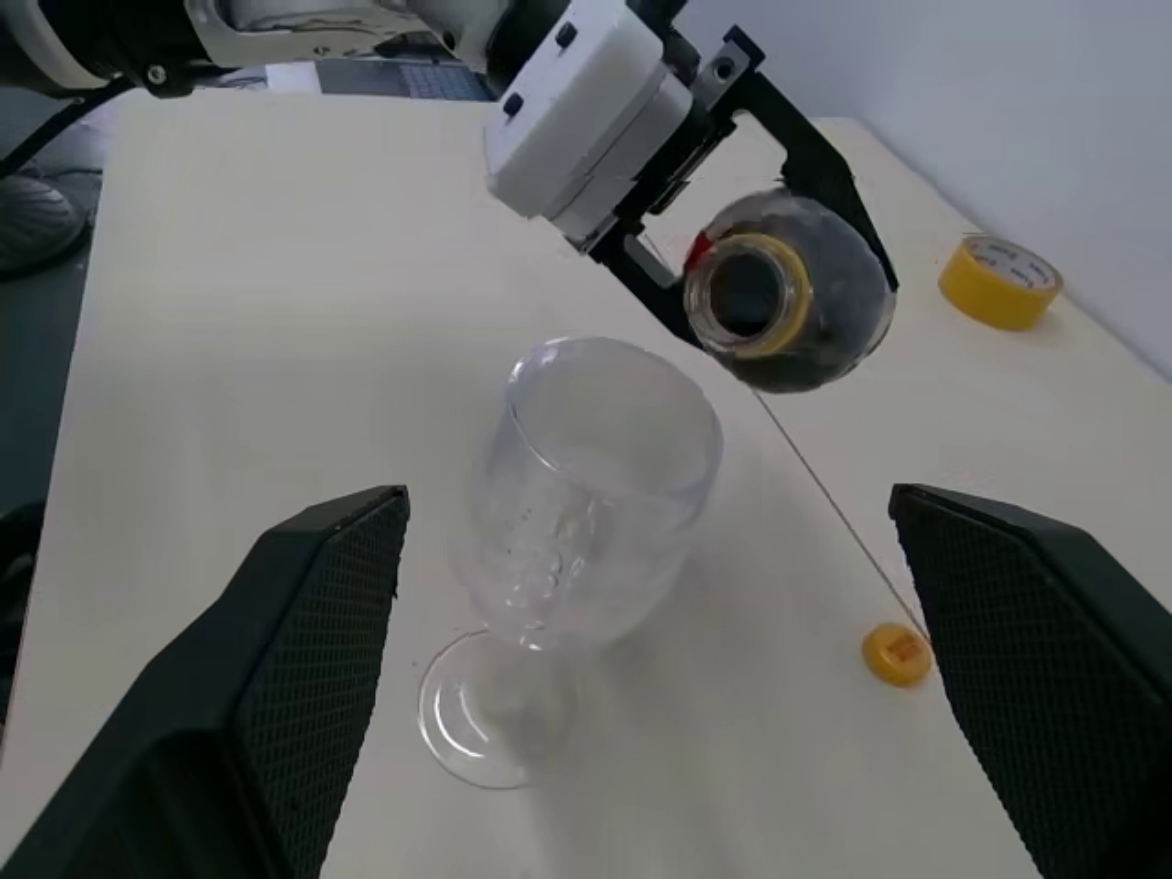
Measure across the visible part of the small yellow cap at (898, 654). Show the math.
True span ~ 3.0 cm
Opposite edges: (898, 625), (898, 687)
Apparent span = 687 - 625 = 62 px
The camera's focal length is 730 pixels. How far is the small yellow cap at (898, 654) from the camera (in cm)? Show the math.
Depth = focal length * true span / apparent span = 730 * 3.0 / 62 = 35.3 cm
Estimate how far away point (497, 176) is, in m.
0.17
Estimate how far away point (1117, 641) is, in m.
0.06
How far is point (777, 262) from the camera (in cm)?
16.6
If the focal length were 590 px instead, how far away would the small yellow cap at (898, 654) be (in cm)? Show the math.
Depth = focal length * true span / apparent span = 590 * 3.0 / 62 = 28.5 cm
